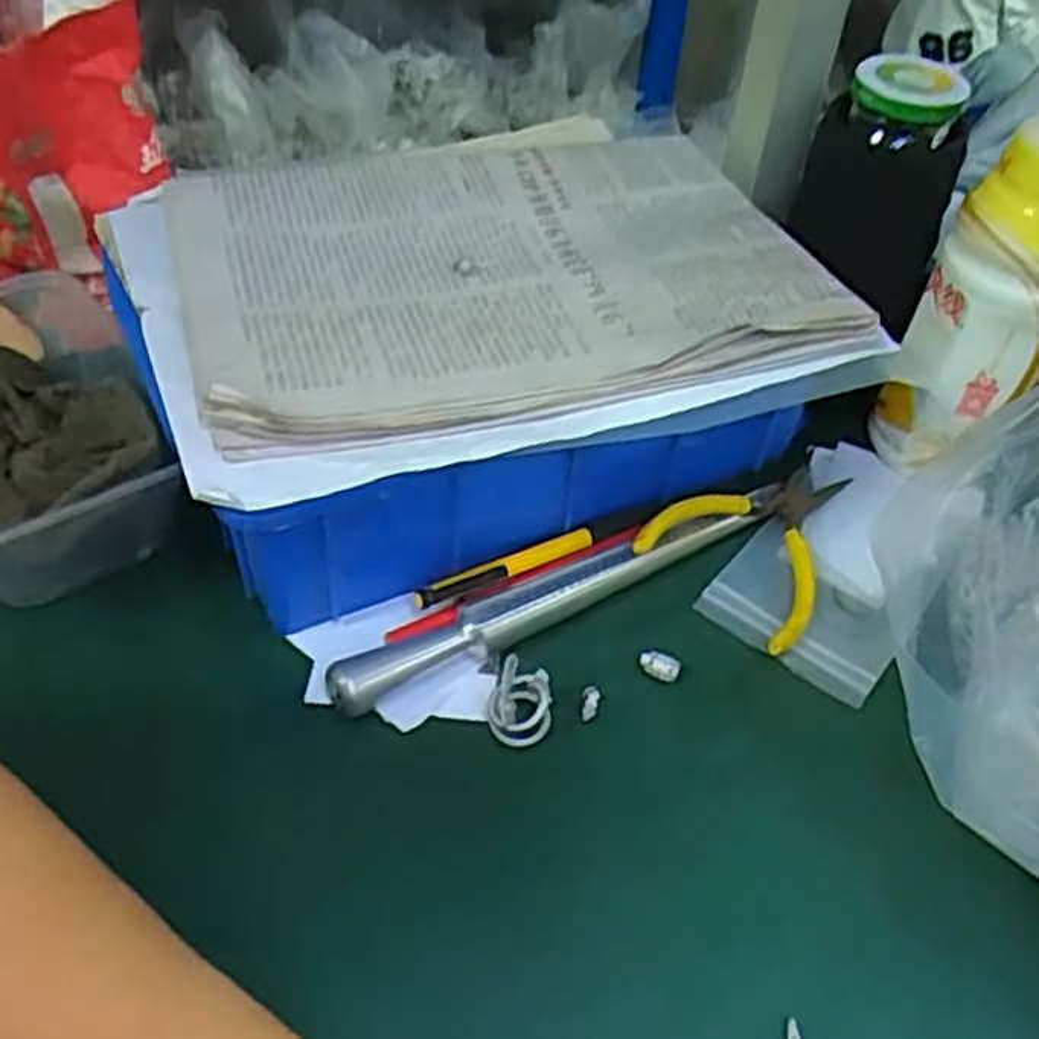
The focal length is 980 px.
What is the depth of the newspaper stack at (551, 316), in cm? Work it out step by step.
Edges: (178, 455), (879, 320)
Actual size across the line of sight: about 31.6 cm
Size in the image = sqrt((879 - 178)^2 + (455 - 320)^2) = 714 px
Distance from the camera = focal length * actual size / size in the image = 980 * 31.6 / 714 = 43.4 cm
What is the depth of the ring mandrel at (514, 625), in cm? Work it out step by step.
Edges: (331, 704), (746, 512)
Actual size across the line of sight: about 19.3 cm
Size in the image = sqrt((746 - 331)^2 + (704 - 512)^2) = 457 px
Distance from the camera = focal length * actual size / size in the image = 980 * 19.3 / 457 = 41.4 cm
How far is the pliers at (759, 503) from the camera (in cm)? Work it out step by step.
Edges: (649, 519), (802, 634)
Actual size across the line of sight: about 8.8 cm
Size in the image = sqrt((802 - 649)^2 + (634 - 519)^2) = 191 px
Distance from the camera = focal length * actual size / size in the image = 980 * 8.8 / 191 = 45.2 cm
